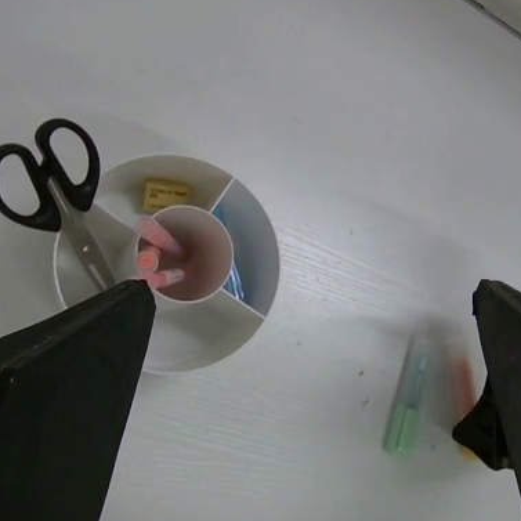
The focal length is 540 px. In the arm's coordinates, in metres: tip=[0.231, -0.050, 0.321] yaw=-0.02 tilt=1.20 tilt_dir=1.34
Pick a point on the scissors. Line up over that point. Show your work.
Scissors: pixel (64, 202)
Going straight down, the gripper lands at: (137, 345)
Error right in the picture ≈ -0.064 m
Error up in the picture ≈ 0.077 m
Picture right, in the arm's axes = (cos(yaw), sin(yaw)) = (cos(-0.02), sin(-0.02)) = (1.000, -0.020)
Picture up, in the arm's axes = (-sin(yaw), cos(yaw)) = (0.020, 1.000)
Move = error right × picture right + error up × picture up = -0.064 × (1.000, -0.020) + 0.077 × (0.020, 1.000) = (-0.062, 0.078) m
Target = tip + move = (0.231, -0.050) + (-0.062, 0.078) = (0.169, 0.028) m
Length of the move = √((-0.062)² + 0.078²) = 0.100 m
Lined up before the move (within 0.02 m)? 0.100 ≥ 0.02, so no
